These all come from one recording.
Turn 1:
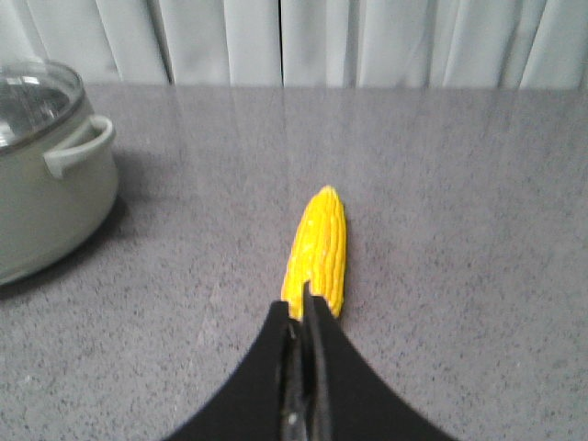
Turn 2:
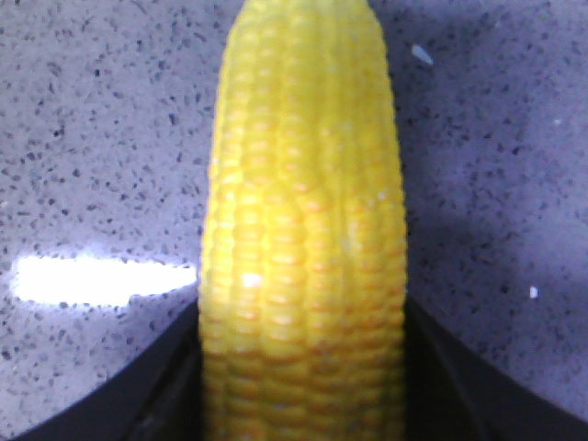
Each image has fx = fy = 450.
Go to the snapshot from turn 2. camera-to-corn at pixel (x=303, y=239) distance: 8.3 centimetres
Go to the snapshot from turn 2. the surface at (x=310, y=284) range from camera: 8.3 centimetres
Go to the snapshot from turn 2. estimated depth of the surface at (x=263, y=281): 8.3 centimetres
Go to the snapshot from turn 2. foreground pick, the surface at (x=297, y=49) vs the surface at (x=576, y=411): The surface at (x=297, y=49)
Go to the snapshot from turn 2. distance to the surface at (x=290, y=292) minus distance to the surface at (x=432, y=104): -5.2 centimetres
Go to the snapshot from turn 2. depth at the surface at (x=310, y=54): 9.0 centimetres
